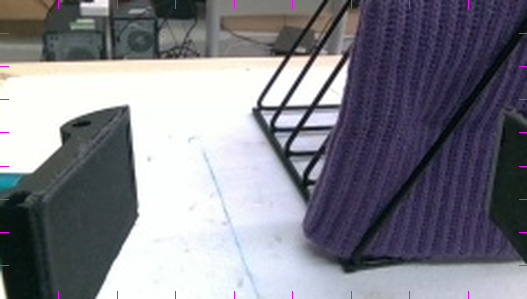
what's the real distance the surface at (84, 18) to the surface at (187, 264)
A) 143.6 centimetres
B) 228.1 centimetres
A)
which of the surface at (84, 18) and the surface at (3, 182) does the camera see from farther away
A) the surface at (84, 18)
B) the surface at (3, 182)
A)
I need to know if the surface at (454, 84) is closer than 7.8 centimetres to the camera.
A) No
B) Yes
A)
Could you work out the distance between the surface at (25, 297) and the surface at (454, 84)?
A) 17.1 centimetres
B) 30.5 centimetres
A)
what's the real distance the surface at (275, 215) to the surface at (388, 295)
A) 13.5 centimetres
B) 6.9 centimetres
B)
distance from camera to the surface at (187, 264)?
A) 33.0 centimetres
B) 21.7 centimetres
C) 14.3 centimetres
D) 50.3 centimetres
B)
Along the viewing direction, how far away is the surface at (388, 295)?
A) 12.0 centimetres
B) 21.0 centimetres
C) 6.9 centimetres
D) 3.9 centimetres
B)
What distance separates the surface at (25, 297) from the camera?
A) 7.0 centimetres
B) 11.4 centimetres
A)
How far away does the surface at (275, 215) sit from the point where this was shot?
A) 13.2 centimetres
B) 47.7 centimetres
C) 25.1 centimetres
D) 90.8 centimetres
C)
